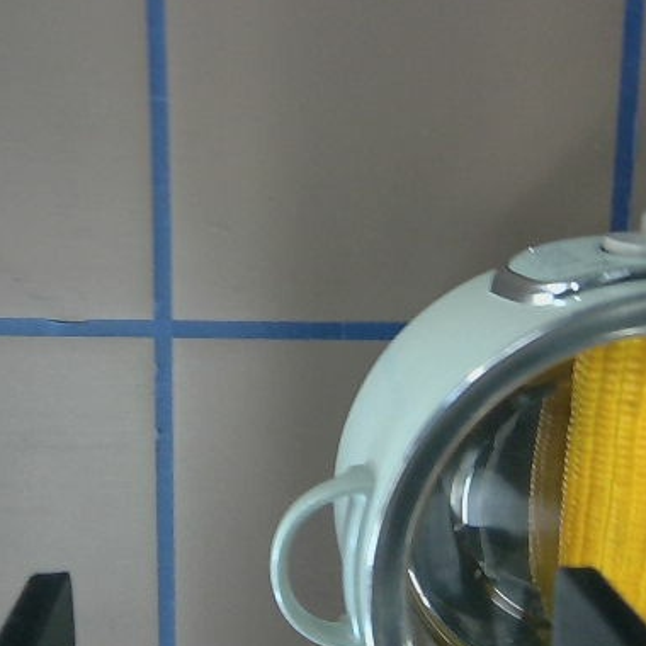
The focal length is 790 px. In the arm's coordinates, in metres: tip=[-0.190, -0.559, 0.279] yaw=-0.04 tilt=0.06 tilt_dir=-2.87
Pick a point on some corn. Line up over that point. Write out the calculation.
Corn: pixel (636, 386)
Where the gripper would land: (295, 349)
Error right in the image ≈ 0.141 m
Error up in the image ≈ 0.001 m
Image right, in the arm's axes = (cos(yaw), sin(yaw)) = (cos(-0.04), sin(-0.04)) = (0.999, -0.040)
Image up, in the arm's axes = (-sin(yaw), cos(yaw)) = (0.040, 0.999)
Move = error right × image right + error up × image up = 0.141 × (0.999, -0.040) + 0.001 × (0.040, 0.999) = (0.141, -0.005) m
Goal = tip + move = (-0.190, -0.559) + (0.141, -0.005) = (-0.049, -0.564) m
Distance to move = √(0.141² + (-0.005)²) = 0.141 m
Lined up before the move (within 0.02 m)? 0.141 ≥ 0.02, so no
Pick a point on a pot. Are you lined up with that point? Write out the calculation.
Pot: pixel (429, 488)
Where the gripper would land: (295, 349)
Error right in the image ≈ 0.050 m
Error up in the image ≈ -0.031 m
Image right, in the arm's axes = (cos(yaw), sin(yaw)) = (cos(-0.04), sin(-0.04)) = (0.999, -0.040)
Image up, in the arm's axes = (-sin(yaw), cos(yaw)) = (0.040, 0.999)
Move = error right × image right + error up × image up = 0.050 × (0.999, -0.040) + (-0.031) × (0.040, 0.999) = (0.049, -0.033) m
Goal = tip + move = (-0.190, -0.559) + (0.049, -0.033) = (-0.141, -0.592) m
Distance to move = √(0.049² + (-0.033)²) = 0.059 m
Lined up (within 0.02 m)? 0.059 ≥ 0.02, so no
